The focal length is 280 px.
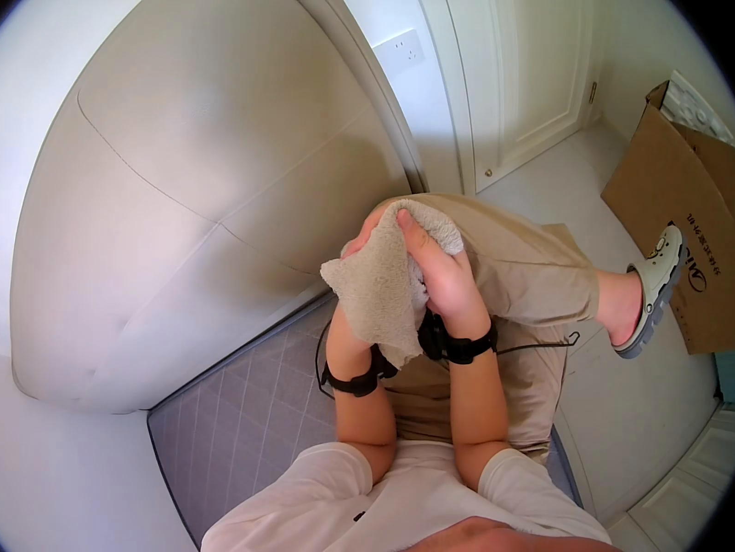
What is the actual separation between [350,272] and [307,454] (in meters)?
0.297

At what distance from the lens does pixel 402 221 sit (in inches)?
8.14

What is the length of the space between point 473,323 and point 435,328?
6.3 centimetres

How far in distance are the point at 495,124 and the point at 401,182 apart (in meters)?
0.554

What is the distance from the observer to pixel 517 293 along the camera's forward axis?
1.202 feet

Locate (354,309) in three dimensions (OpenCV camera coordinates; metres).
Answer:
(-0.010, 0.026, 0.221)

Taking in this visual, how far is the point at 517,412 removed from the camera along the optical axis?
1.275ft

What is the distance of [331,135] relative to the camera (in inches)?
12.20

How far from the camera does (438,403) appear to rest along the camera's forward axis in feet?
1.371

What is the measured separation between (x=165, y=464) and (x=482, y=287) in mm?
1319

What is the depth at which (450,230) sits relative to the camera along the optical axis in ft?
0.703

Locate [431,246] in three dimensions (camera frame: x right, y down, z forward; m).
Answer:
(0.050, -0.023, 0.218)

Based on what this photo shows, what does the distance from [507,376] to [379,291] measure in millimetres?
353

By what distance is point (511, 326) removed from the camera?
0.433 meters

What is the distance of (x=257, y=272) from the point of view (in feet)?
1.494

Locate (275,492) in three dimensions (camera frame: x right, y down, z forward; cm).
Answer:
(-9.1, 22.5, 21.7)

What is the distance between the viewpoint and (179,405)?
789mm

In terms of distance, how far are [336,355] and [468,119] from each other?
75.8 cm
